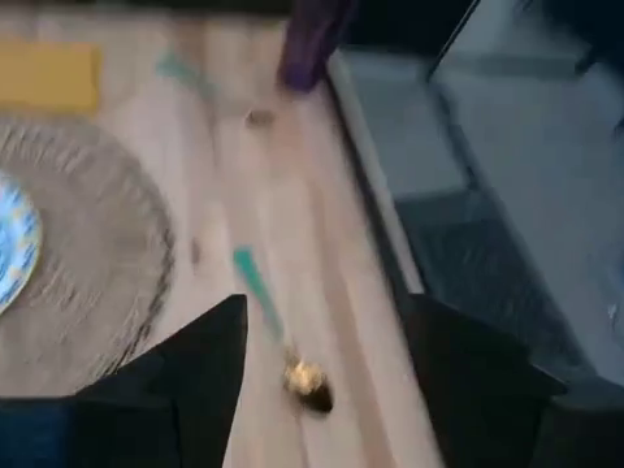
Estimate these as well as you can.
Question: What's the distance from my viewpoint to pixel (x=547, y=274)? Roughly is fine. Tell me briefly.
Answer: Roughly 1614 mm.

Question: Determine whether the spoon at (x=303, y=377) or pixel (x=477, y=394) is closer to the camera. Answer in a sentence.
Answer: That would be pixel (x=477, y=394).

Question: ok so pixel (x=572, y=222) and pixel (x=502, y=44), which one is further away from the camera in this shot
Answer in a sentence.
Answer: Pixel (x=502, y=44), it's more distant.

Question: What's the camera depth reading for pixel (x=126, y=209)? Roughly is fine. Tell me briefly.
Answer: 469 mm.

